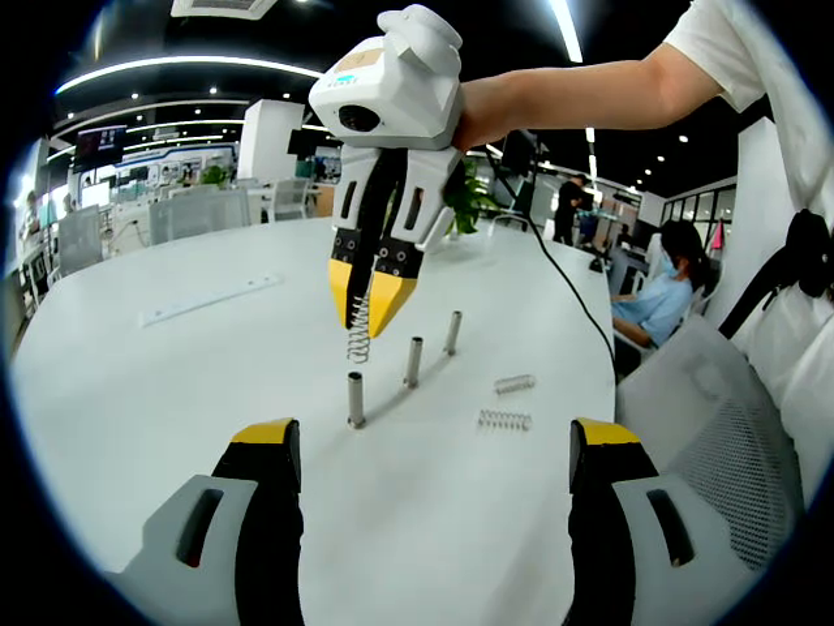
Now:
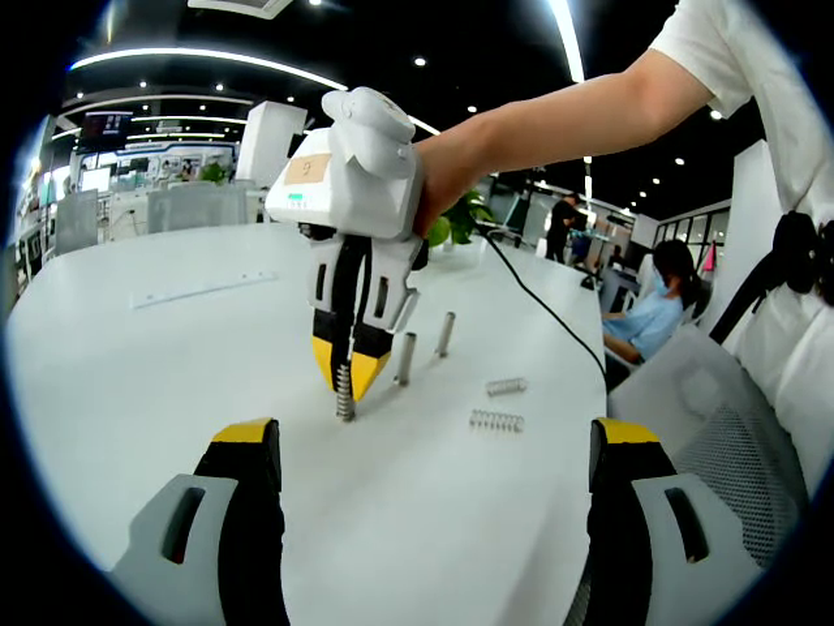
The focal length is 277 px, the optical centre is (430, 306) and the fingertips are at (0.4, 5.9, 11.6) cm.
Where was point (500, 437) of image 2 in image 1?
[507, 437]
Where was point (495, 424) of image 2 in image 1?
[503, 423]
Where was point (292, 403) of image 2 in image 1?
[305, 413]
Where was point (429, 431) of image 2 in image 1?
[438, 433]
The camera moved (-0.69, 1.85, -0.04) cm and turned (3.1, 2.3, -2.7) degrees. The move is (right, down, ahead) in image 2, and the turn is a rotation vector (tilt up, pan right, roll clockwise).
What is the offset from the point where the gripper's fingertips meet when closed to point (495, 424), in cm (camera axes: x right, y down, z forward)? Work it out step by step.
In image 1: (503, 423)
Lens distortion: too large to triangulate
Depth by eye ≈ 25.0 cm
Right of the camera ≈ 6.5 cm
Down from the camera ≈ 11.6 cm
From the fingertips = (right, down, depth) − fingertips = (6.5, 11.6, 25.0) − (0.4, 5.9, 11.6) = (6.1, 5.7, 13.4) cm
Would the fingertips close on that exact spot? no
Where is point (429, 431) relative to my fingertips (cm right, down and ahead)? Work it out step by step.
In image 1: (438, 433)
Lens distortion: too large to triangulate
Depth by eye ≈ 22.9 cm
Right of the camera ≈ -0.1 cm
Down from the camera ≈ 11.1 cm
From the fingertips = (right, down, depth) − fingertips = (-0.1, 11.1, 22.9) − (0.4, 5.9, 11.6) = (-0.5, 5.2, 11.3) cm
Would the fingertips close on that exact spot? no
